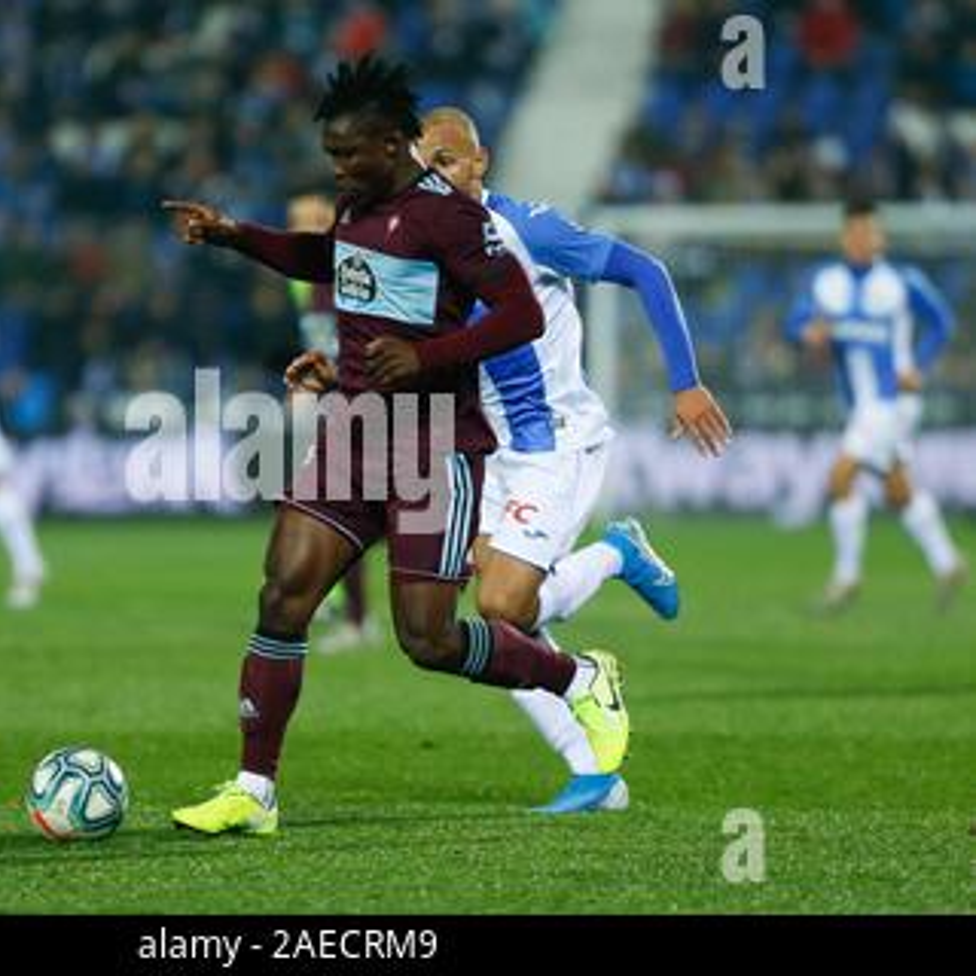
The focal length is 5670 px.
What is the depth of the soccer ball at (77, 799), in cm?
1618.7
